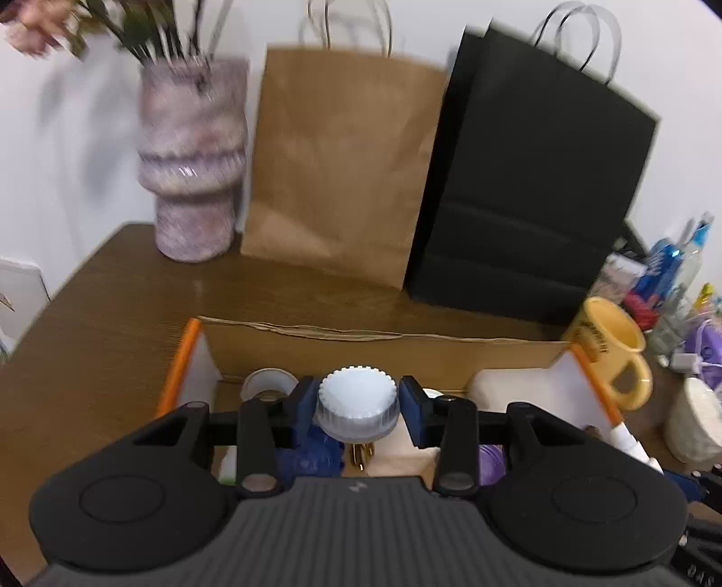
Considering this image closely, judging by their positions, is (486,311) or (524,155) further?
(486,311)

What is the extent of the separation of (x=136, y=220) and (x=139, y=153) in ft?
0.685

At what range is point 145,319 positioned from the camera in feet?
0.965

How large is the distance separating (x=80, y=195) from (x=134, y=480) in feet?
2.020

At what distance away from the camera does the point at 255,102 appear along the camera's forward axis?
35.3 cm

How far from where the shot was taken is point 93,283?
1.024 feet

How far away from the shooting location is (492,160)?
1.003 ft

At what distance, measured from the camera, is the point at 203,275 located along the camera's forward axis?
0.366 m

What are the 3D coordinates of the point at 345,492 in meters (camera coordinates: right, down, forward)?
(-0.003, 0.036, 0.057)

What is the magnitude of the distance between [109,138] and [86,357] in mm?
350

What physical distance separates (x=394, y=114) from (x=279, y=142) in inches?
5.27

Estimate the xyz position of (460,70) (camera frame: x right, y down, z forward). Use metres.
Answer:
(0.105, -0.241, 0.281)

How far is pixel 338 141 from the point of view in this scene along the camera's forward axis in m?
0.338

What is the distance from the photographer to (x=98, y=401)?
21.3 centimetres

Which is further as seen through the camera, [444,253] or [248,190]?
[248,190]

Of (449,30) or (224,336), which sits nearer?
(224,336)

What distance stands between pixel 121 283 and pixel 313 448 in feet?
0.977

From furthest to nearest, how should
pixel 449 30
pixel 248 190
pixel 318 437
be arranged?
pixel 248 190 → pixel 449 30 → pixel 318 437

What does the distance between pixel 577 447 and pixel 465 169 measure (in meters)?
0.308

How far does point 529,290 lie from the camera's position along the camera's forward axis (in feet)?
1.290

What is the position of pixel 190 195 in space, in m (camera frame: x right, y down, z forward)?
(-0.187, -0.116, 0.326)

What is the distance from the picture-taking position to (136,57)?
22.0 cm

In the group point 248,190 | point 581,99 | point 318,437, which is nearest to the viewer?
point 318,437
